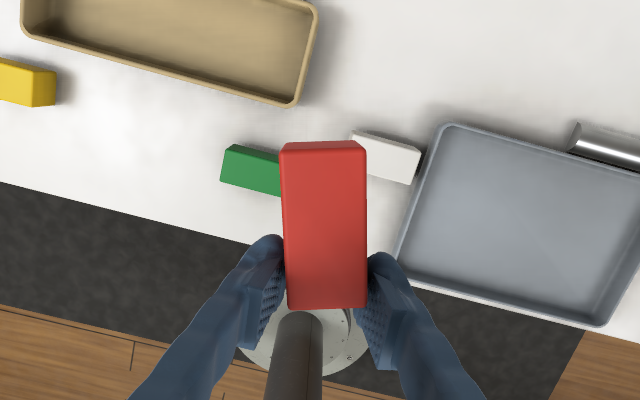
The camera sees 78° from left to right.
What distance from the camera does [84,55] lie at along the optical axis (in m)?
0.341

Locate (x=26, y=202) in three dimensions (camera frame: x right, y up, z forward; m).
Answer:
(-0.976, -0.008, 1.319)

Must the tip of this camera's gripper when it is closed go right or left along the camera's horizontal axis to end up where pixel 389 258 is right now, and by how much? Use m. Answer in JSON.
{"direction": "right", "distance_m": 0.027}

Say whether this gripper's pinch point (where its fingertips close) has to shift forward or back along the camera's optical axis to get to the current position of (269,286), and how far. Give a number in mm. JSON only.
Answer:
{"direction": "back", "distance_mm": 30}

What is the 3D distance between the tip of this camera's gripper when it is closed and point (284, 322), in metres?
1.124

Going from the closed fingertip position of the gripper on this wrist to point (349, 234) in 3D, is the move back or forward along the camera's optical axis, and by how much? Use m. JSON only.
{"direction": "back", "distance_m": 0.033}

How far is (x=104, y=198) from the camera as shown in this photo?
37.9 cm

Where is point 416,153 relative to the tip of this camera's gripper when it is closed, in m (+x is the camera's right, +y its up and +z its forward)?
(0.079, 0.073, 0.157)

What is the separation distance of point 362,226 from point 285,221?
0.089ft

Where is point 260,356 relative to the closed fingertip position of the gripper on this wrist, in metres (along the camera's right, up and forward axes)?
(-0.216, -0.532, 1.262)

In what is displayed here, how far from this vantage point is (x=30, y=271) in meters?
1.394

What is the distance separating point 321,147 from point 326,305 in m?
0.058

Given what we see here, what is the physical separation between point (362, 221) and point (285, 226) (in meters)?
0.027

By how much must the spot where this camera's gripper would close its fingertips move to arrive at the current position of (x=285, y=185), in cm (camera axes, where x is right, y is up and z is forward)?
(-1.3, 3.9, -3.8)

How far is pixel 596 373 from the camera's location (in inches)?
58.40

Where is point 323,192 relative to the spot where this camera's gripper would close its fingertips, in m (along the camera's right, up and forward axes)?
(0.000, 0.037, -0.037)

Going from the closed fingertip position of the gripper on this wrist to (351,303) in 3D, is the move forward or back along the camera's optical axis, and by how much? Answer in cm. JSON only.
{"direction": "back", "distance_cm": 2.7}

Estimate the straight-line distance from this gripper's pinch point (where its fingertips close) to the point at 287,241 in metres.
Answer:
0.040

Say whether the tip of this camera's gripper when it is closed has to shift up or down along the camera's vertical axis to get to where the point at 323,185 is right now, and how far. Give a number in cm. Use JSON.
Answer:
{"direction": "up", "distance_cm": 3.9}

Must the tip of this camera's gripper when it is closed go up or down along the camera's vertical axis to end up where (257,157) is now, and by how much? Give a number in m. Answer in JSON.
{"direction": "up", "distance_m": 0.070}
